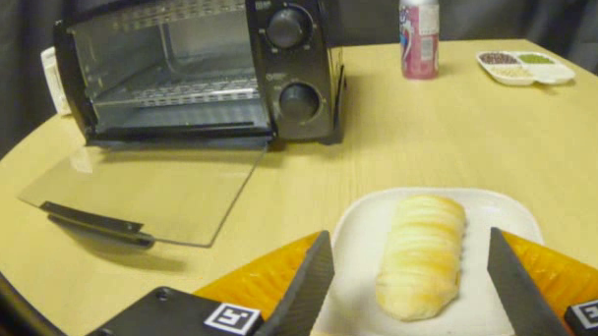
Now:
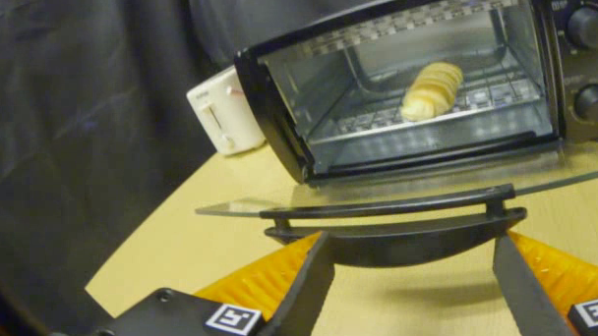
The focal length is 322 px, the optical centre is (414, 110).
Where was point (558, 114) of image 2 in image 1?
[268, 108]
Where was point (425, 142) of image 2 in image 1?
[181, 119]
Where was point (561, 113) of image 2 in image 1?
[269, 107]
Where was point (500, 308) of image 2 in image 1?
[156, 259]
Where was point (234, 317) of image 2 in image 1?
on the gripper
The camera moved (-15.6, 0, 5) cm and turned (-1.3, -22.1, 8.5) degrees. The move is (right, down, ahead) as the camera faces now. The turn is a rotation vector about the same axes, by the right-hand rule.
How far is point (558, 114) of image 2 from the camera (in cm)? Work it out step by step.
Match in image 1: (268, 108)
Lens distortion: too large to triangulate
Depth by eye ≈ 27.6 cm
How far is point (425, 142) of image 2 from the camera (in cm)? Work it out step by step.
Match in image 1: (181, 119)
Lens distortion: too large to triangulate
Depth by eye ≈ 33.1 cm
